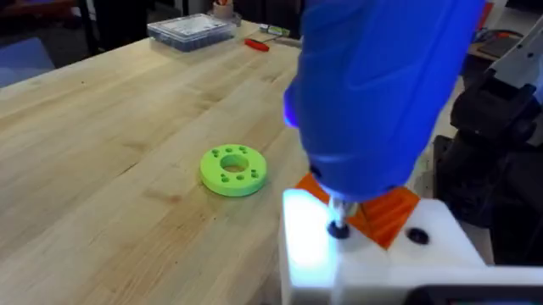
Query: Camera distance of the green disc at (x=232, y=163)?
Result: 0.427 m
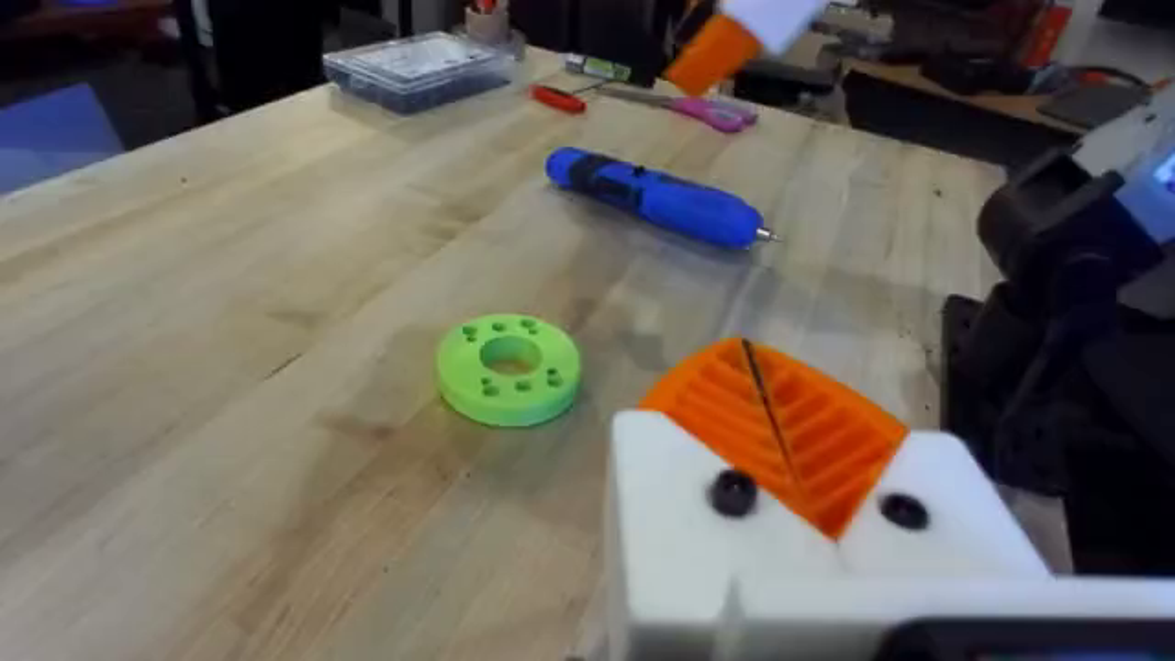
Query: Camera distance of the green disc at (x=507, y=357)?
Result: 0.430 m
